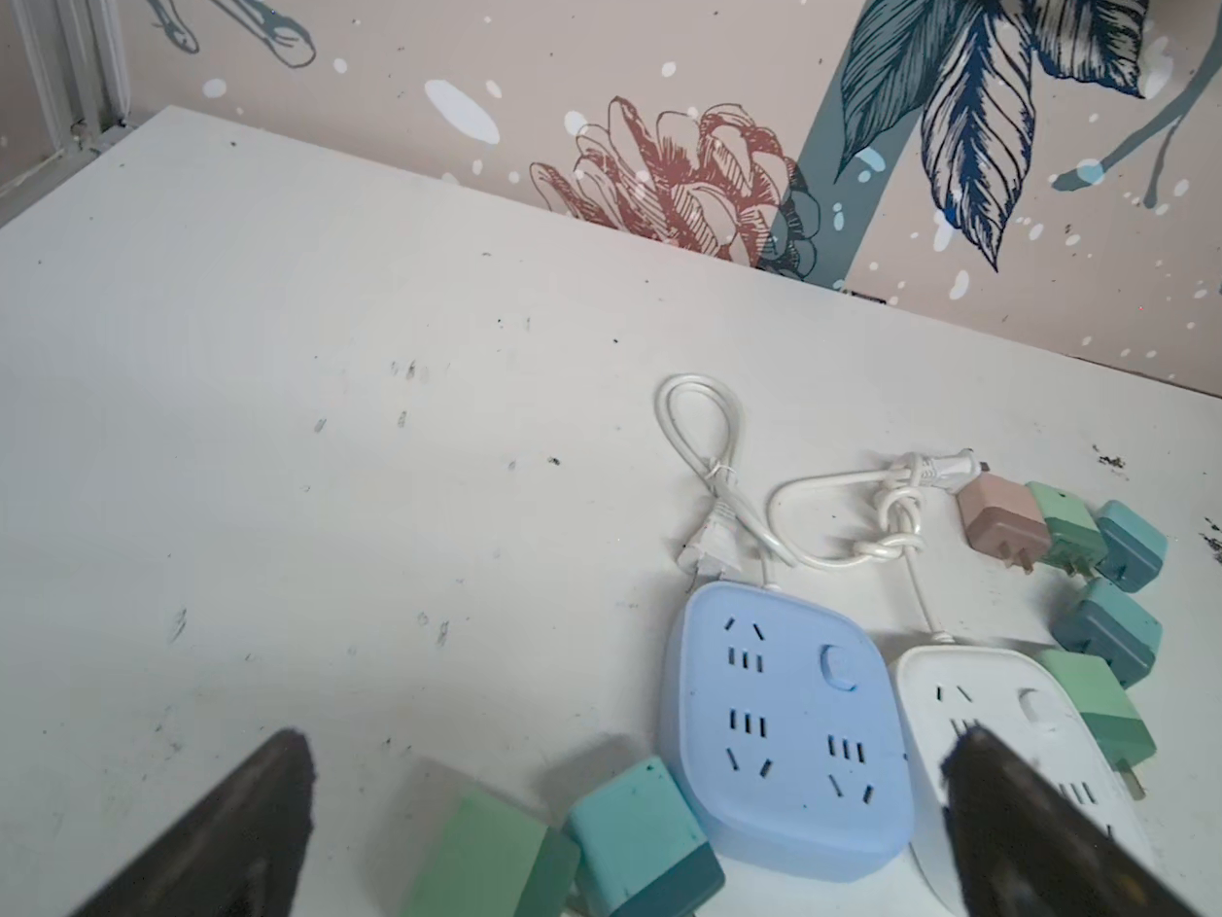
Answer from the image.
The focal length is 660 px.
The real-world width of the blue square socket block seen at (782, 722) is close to 10 centimetres.
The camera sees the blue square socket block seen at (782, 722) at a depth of 26 centimetres.
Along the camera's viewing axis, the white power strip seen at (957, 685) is 30 centimetres out.
